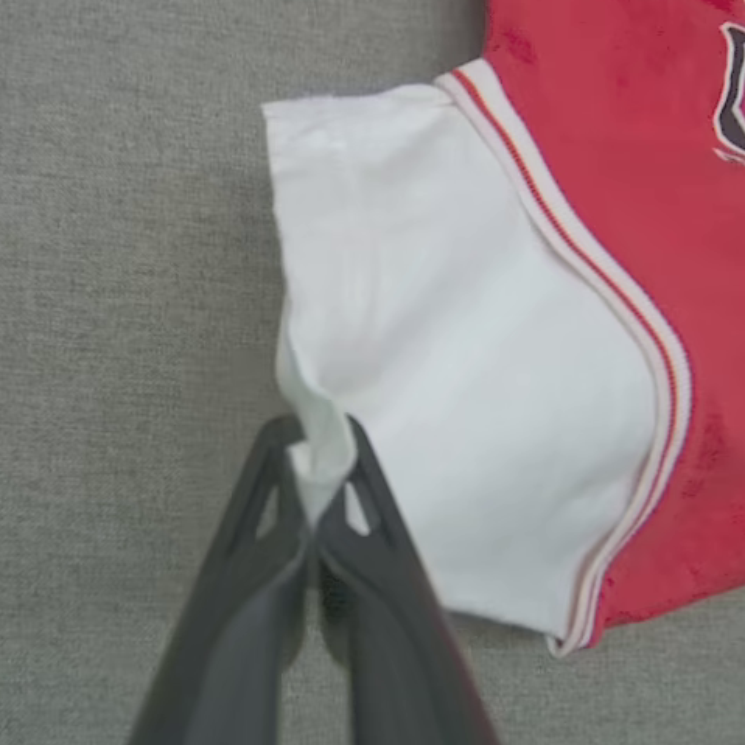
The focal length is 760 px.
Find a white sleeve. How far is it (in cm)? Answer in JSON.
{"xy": [450, 336], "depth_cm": 15.3}
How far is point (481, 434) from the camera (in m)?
0.15
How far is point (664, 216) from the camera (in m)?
0.22
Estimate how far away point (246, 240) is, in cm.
20.7
